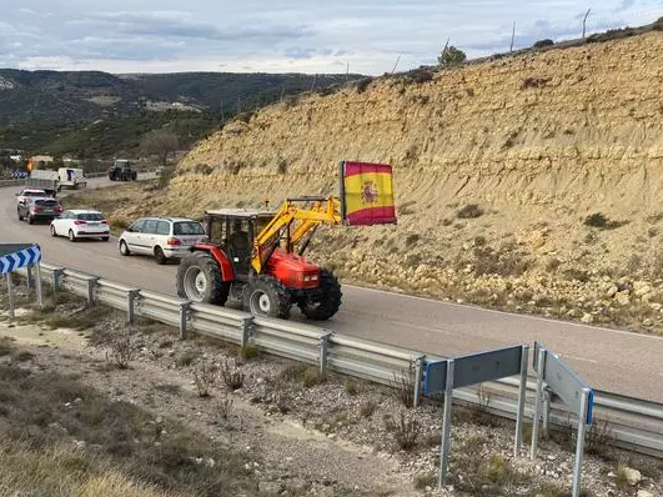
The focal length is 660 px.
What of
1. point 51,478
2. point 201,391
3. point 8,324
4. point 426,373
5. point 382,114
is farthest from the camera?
point 382,114

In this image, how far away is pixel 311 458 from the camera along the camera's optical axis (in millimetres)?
7903

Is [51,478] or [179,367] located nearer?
[51,478]

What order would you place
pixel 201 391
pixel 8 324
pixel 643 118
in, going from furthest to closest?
pixel 643 118 → pixel 8 324 → pixel 201 391

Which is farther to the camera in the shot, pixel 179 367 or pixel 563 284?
pixel 563 284

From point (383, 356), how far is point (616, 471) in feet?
11.2

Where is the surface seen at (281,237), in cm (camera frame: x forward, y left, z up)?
(1364, 103, 22)

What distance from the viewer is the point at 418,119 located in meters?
27.7

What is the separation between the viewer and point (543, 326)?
13.5 metres

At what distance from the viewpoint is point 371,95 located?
99.2ft

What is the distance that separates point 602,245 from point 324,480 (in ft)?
44.0

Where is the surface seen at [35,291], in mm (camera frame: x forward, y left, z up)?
(17109, 7644, -1113)

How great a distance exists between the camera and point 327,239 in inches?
994

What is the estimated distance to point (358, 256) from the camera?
72.0 ft

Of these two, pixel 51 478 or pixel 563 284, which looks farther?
pixel 563 284

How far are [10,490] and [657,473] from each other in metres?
6.33

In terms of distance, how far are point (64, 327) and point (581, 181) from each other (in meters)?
15.7

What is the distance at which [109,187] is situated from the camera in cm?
5629

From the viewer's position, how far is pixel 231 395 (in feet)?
32.8

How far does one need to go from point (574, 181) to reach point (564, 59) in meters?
5.22

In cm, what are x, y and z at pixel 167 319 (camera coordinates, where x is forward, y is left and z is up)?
(1290, 319, -138)

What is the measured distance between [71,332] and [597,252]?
1340cm

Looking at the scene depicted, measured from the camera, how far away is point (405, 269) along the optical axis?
66.9 feet
